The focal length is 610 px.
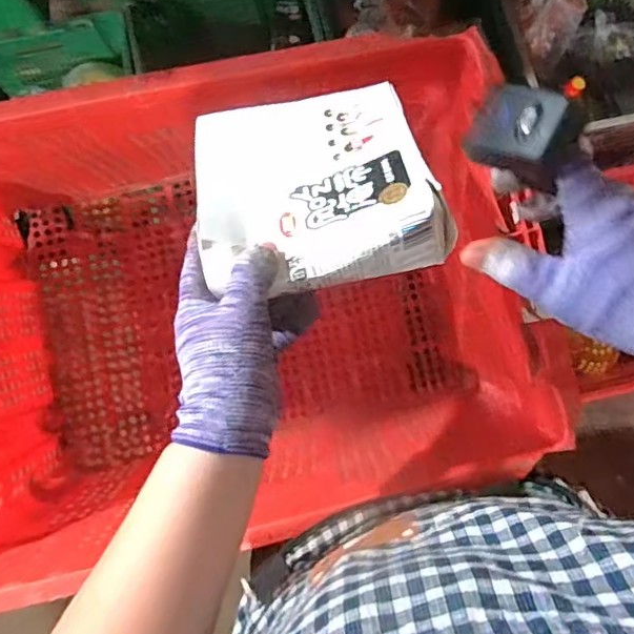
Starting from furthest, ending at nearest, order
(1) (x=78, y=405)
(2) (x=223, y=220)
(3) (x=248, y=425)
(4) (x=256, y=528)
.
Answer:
(1) (x=78, y=405) → (4) (x=256, y=528) → (2) (x=223, y=220) → (3) (x=248, y=425)

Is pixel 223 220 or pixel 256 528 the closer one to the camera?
pixel 223 220

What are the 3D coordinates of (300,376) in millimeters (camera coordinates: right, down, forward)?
(-20, 70, 815)

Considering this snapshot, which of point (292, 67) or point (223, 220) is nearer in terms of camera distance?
point (223, 220)

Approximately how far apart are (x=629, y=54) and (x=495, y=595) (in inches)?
56.02

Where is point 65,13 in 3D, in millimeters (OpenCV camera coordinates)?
(-533, -651, 1232)

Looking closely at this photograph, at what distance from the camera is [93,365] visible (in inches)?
32.70

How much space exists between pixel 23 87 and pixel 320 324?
1.036m

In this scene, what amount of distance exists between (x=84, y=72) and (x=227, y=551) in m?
1.285

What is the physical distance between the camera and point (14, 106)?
0.506m

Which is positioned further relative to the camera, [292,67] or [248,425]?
[292,67]

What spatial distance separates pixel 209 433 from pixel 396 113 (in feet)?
0.874

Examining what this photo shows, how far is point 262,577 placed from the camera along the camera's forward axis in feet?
1.671

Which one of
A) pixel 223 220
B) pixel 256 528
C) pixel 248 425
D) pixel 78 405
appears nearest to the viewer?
pixel 248 425

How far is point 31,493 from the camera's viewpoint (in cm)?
71.9

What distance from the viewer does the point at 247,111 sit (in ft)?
1.585

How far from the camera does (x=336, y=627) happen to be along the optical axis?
0.253 m

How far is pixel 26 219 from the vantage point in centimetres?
80.1

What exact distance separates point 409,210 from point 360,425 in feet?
1.497

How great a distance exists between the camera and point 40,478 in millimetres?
746

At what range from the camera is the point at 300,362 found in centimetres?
81.4

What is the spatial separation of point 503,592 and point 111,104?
47.9cm

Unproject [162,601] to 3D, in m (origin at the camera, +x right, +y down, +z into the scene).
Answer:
(-0.076, 0.138, 0.336)
